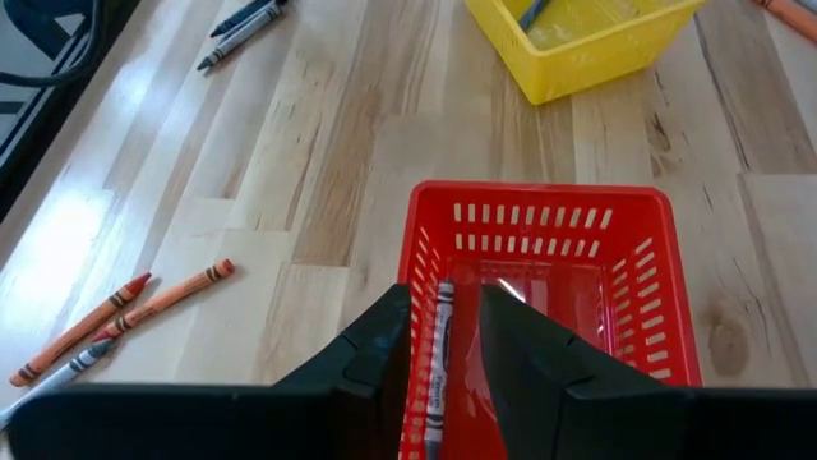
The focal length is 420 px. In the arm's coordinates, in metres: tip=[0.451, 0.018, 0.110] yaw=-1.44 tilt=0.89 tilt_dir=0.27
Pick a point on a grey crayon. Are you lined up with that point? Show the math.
Grey crayon: pixel (438, 364)
Going straight down, the gripper lands at: (470, 385)
Offset right in the image: about -0.015 m
Offset up in the image: about 0.009 m
Image right, in the arm's axes = (cos(yaw), sin(yaw)) = (cos(-1.44), sin(-1.44)) = (0.130, -0.991)
Image up, in the arm's axes = (-sin(yaw), cos(yaw)) = (0.991, 0.130)
Move = offset right * image right + offset up * image up = -0.015 * (0.130, -0.991) + 0.009 * (0.991, 0.130) = (0.007, 0.016) m
Target = tip + move = (0.451, 0.018) + (0.007, 0.016) = (0.458, 0.034) m
Distance to move = sqrt(0.007^2 + 0.016^2) = 0.017 m
Lined up (within 0.02 m)? 0.017 < 0.02, so yes
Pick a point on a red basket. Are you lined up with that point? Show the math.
Red basket: pixel (638, 320)
Going straight down, the gripper lands at: (470, 385)
Offset right in the image: about 0.078 m
Offset up in the image: about 0.021 m
Image right, in the arm's axes = (cos(yaw), sin(yaw)) = (cos(-1.44), sin(-1.44)) = (0.130, -0.991)
Image up, in the arm's axes = (-sin(yaw), cos(yaw)) = (0.991, 0.130)
Move = offset right * image right + offset up * image up = 0.078 * (0.130, -0.991) + 0.021 * (0.991, 0.130) = (0.031, -0.075) m
Target = tip + move = (0.451, 0.018) + (0.031, -0.075) = (0.482, -0.057) m
Distance to move = sqrt(0.031^2 + (-0.075)^2) = 0.081 m
Lined up (within 0.02 m)? 0.081 >= 0.02, so no
